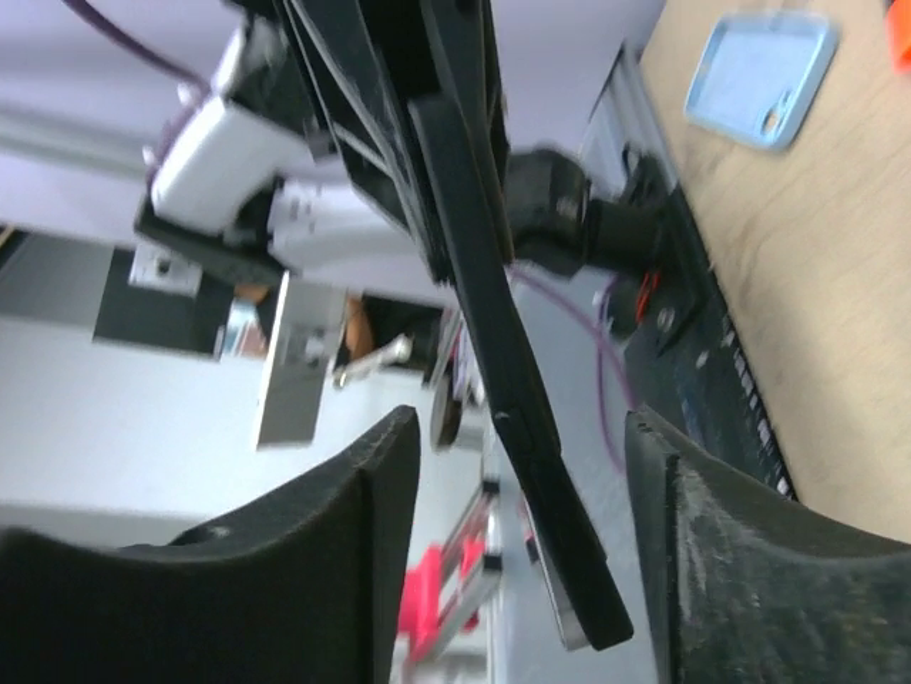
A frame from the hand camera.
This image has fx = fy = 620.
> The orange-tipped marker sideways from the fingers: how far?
right by 17.9 centimeters
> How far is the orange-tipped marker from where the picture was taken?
about 28.5 centimeters
